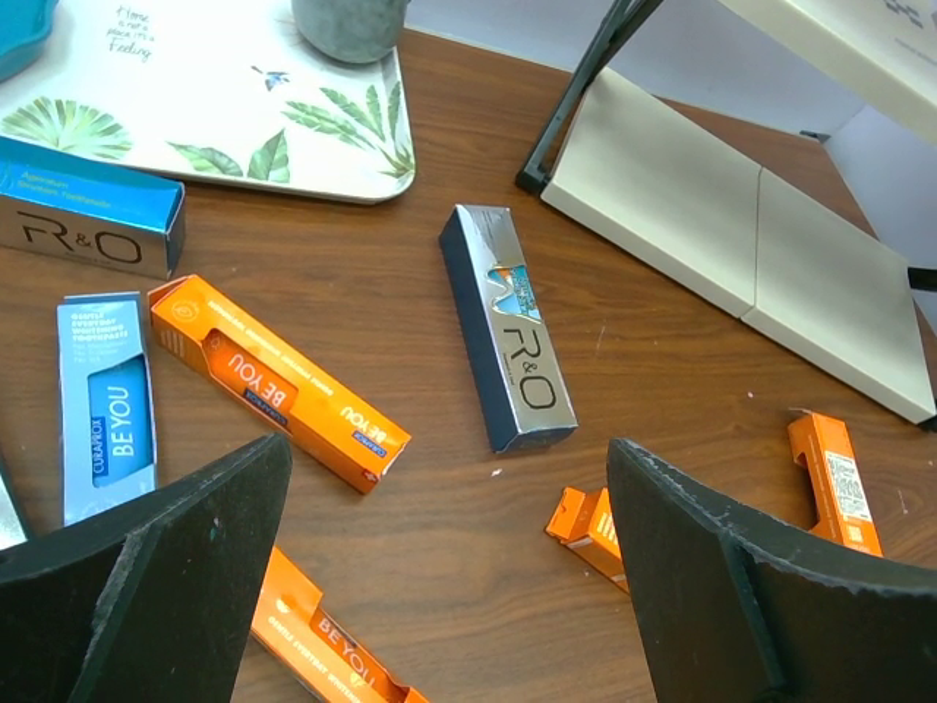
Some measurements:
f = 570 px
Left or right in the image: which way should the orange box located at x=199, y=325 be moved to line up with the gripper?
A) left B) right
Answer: B
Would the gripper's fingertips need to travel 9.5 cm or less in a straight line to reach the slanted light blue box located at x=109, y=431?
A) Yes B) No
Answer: B
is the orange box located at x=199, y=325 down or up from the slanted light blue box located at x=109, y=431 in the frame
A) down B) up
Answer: B
